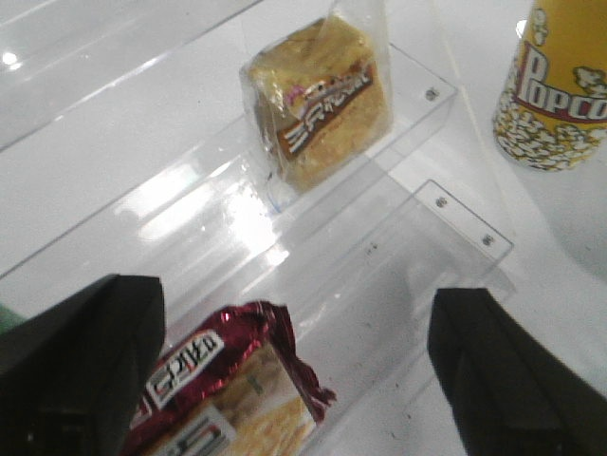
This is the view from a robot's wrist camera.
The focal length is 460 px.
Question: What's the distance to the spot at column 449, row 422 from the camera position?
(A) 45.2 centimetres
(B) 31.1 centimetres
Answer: (B) 31.1 centimetres

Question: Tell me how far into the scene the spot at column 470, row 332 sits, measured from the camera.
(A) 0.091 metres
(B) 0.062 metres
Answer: (A) 0.091 metres

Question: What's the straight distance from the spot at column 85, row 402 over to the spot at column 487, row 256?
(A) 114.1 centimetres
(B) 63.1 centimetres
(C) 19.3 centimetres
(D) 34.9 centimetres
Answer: (D) 34.9 centimetres

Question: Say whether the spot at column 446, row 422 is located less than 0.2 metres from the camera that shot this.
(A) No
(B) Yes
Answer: (A) No

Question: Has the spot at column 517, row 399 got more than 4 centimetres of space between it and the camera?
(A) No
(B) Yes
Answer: (B) Yes

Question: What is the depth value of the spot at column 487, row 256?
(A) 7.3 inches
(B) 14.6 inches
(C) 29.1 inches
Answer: (B) 14.6 inches

